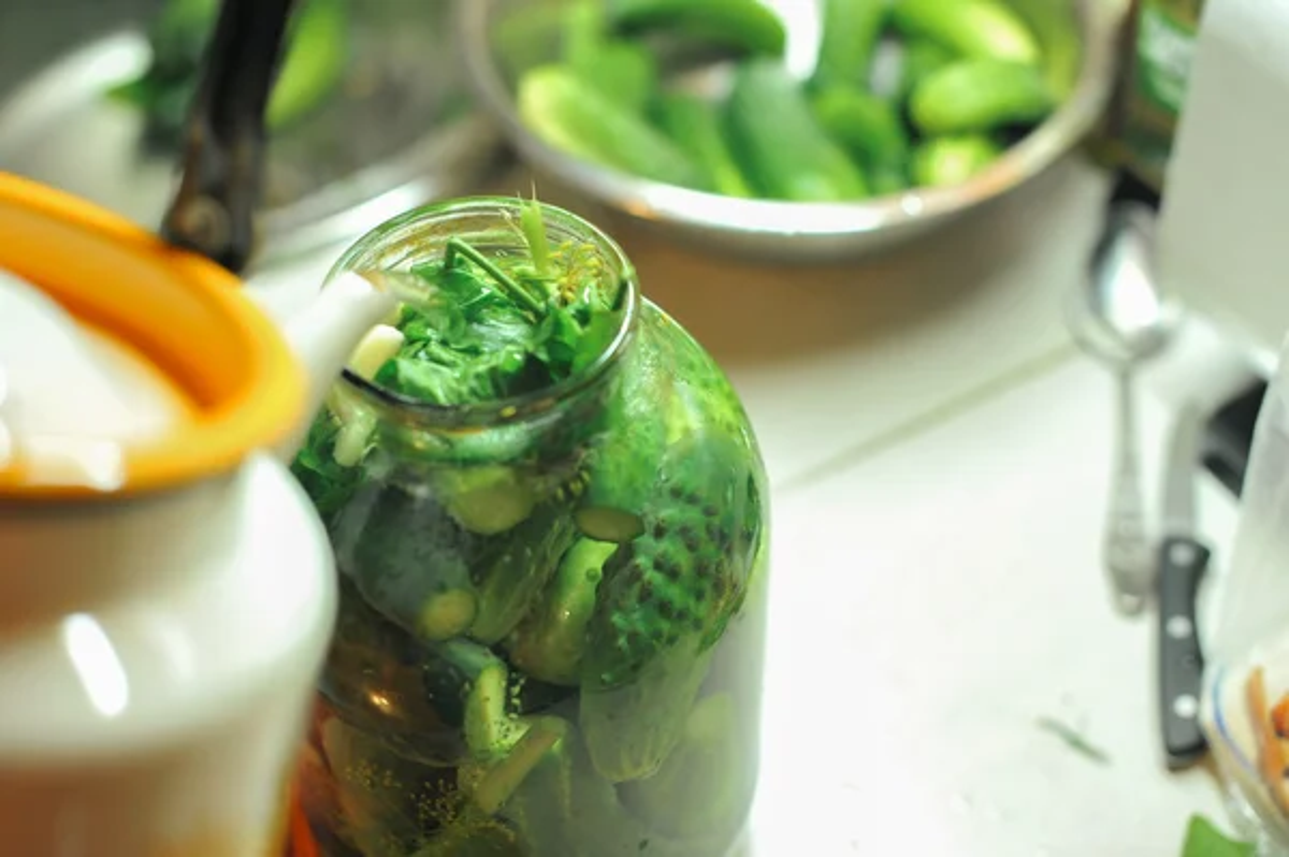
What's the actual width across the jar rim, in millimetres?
82
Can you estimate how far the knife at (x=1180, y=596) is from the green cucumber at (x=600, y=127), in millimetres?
306
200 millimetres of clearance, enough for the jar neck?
yes
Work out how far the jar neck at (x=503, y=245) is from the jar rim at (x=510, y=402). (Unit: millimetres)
88
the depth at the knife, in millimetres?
809
